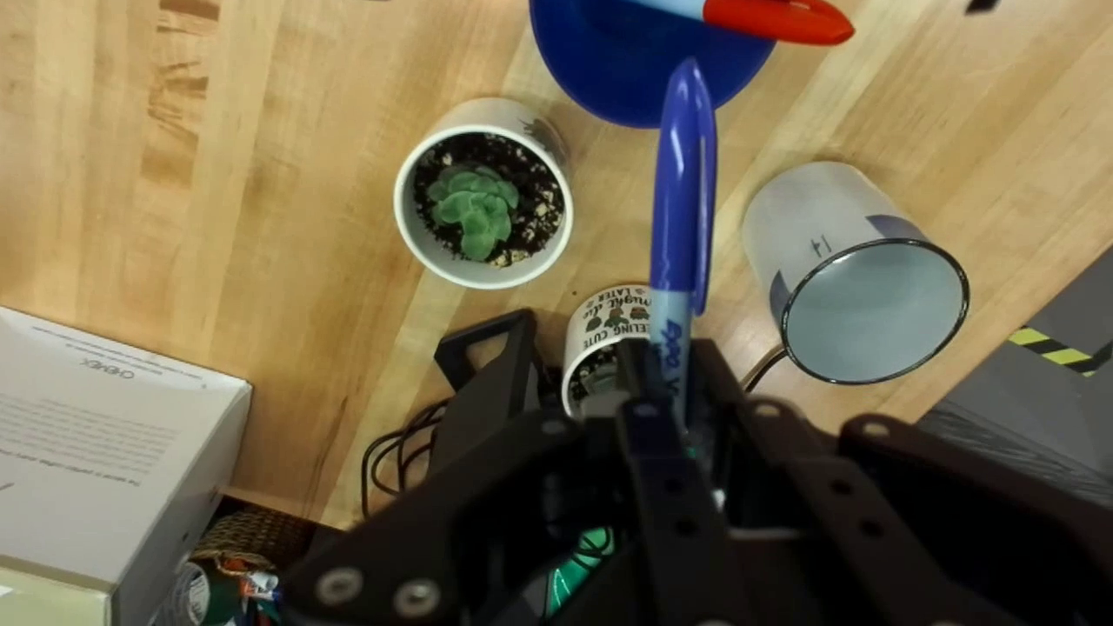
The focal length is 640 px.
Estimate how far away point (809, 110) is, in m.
0.310
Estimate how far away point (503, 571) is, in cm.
10.4
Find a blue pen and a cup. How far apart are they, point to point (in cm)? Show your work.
Blue pen: at (682, 196), depth ≈ 14.4 cm
Cup: at (609, 77), depth ≈ 22.9 cm
Difference across the image ≈ 5.9 cm
Depth difference = 22.9 − 14.4 = 8.5 cm
Straight-line distance = √(difference across the image² + depth difference²) = √(5.9² + 8.5²) = 10.3 cm
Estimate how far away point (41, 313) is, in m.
0.392
